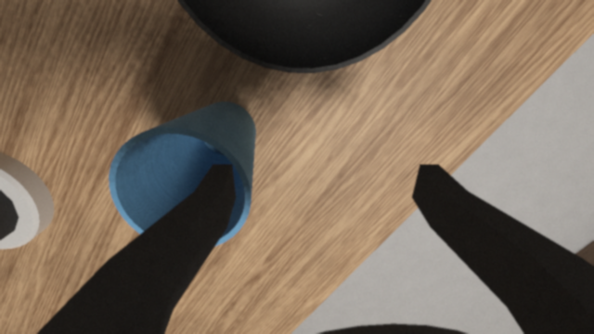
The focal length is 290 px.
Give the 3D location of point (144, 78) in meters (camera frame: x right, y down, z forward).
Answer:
(-0.116, -0.067, 0.221)

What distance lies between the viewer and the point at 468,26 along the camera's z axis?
0.686ft

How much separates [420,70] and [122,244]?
309mm

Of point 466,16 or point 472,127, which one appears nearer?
point 466,16

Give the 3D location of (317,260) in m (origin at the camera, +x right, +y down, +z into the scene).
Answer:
(0.021, 0.094, 0.294)

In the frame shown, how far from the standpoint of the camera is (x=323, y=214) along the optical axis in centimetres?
27.2

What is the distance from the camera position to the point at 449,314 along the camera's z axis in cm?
133.4

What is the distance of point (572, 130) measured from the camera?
3.228ft

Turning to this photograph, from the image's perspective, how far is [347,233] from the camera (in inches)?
11.07

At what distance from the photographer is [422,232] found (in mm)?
1147

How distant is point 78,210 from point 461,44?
350mm

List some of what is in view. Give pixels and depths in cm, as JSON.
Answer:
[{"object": "cup", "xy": [184, 163], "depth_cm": 20.3}]

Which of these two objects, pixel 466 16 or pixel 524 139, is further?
pixel 524 139

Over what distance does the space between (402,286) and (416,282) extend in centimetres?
6.1

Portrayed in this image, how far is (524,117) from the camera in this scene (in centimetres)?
96.4

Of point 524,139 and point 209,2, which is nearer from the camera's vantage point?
point 209,2

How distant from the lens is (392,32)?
0.178 m

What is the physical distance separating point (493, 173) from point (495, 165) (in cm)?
2.9
